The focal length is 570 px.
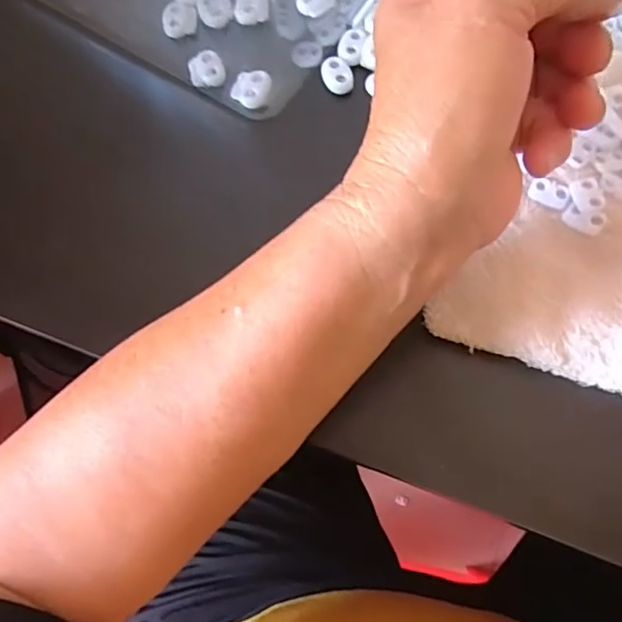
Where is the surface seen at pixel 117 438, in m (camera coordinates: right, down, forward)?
(-0.070, 0.046, 0.204)

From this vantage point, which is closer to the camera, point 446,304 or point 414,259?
point 414,259

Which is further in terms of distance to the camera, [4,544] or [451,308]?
[451,308]

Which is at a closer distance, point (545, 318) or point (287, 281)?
point (287, 281)

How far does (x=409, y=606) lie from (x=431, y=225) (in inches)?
8.85

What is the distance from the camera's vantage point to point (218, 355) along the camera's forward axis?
198mm

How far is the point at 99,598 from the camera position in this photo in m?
0.225

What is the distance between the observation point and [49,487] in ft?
0.685

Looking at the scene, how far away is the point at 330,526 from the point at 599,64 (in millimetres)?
368

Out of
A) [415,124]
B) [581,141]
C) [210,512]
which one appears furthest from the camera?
[581,141]

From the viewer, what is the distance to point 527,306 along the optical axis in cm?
24.8

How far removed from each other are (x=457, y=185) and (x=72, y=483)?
0.170 meters

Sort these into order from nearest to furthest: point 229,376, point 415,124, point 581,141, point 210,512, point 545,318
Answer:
1. point 415,124
2. point 229,376
3. point 210,512
4. point 545,318
5. point 581,141

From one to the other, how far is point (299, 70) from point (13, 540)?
26.0 cm

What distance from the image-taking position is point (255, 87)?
0.309 meters

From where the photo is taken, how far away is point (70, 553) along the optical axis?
8.18 inches

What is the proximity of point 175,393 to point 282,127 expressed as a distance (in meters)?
0.179

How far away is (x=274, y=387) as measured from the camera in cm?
19.8

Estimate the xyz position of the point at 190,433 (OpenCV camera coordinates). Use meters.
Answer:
(-0.043, 0.043, 0.200)

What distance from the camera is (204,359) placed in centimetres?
20.0

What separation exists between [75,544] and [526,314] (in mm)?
202

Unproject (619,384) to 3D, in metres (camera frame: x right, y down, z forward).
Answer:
(0.134, 0.032, 0.245)

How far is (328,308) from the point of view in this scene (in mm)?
191
